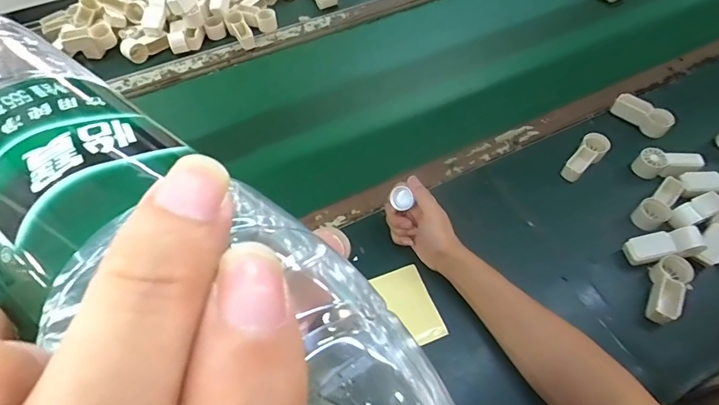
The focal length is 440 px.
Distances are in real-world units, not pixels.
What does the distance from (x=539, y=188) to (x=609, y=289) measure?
17.2 cm

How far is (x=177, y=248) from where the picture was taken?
2.75 inches

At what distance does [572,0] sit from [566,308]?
2.807 ft

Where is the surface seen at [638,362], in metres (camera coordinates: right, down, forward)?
(0.349, 0.200, 0.549)

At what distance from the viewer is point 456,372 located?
55.8 centimetres

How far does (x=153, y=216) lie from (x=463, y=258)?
0.525 meters

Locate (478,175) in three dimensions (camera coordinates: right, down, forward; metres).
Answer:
(0.187, -0.042, 0.690)

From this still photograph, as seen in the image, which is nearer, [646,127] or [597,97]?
[646,127]

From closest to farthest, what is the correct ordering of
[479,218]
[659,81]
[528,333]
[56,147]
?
[56,147]
[528,333]
[479,218]
[659,81]

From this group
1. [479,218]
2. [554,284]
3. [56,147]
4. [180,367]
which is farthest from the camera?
[479,218]

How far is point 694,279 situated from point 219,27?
941 mm

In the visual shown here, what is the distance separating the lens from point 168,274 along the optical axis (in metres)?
0.067

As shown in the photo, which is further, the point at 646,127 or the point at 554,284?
the point at 646,127

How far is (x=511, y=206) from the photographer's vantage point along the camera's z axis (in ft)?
2.212

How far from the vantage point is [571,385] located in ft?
1.583

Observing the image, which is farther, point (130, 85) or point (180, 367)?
point (130, 85)

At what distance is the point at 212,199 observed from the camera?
3.17 inches

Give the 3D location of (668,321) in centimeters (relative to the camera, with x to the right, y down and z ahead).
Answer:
(39.5, 15.3, 56.3)

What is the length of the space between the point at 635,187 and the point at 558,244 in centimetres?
16.5

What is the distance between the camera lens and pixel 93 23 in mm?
870

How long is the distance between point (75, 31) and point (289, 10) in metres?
0.447

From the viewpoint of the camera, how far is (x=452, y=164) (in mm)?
729

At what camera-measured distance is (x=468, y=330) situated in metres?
0.576
